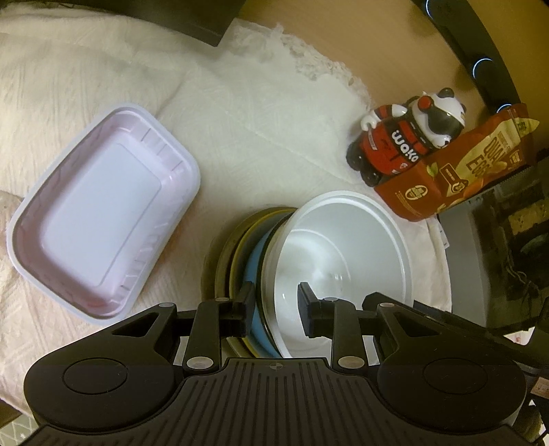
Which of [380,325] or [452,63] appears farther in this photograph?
[452,63]

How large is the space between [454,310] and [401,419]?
0.584m

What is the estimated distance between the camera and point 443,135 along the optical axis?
0.320 metres

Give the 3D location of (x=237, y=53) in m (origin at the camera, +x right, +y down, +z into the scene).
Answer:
(-0.055, -0.250, 0.311)

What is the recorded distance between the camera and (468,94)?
1.182 ft

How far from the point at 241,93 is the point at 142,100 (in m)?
0.148

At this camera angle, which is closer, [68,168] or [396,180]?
[68,168]

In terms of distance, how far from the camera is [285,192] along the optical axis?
1.151ft

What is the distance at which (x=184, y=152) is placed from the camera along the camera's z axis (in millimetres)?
226

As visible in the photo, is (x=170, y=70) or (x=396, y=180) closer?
(x=170, y=70)

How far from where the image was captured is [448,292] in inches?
18.58

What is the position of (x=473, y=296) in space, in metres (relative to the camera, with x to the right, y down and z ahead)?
(0.441, 0.159, 0.425)

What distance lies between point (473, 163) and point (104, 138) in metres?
0.523

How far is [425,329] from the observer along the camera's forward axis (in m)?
0.069

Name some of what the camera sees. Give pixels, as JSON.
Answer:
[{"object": "white bowl", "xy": [338, 246]}]

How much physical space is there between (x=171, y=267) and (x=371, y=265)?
0.609 ft

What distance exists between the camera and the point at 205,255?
10.12 inches

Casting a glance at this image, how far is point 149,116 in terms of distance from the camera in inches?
7.97
